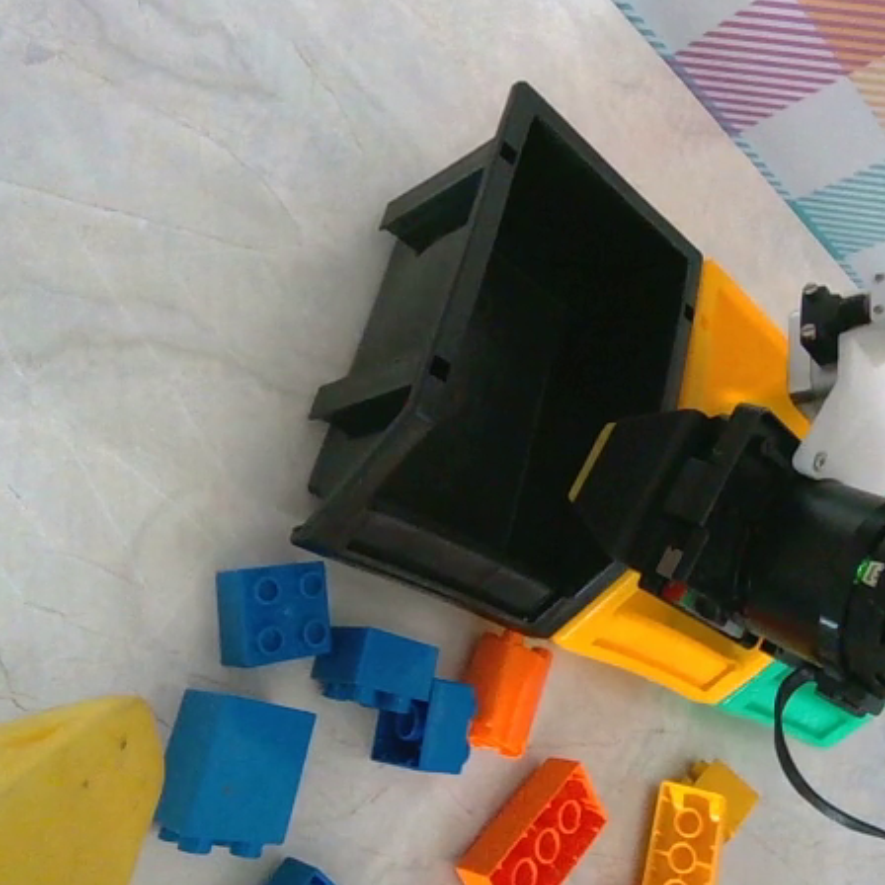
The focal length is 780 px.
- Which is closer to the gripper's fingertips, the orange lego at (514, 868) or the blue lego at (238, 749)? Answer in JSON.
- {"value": "blue lego"}
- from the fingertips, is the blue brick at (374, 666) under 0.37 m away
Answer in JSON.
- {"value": true}
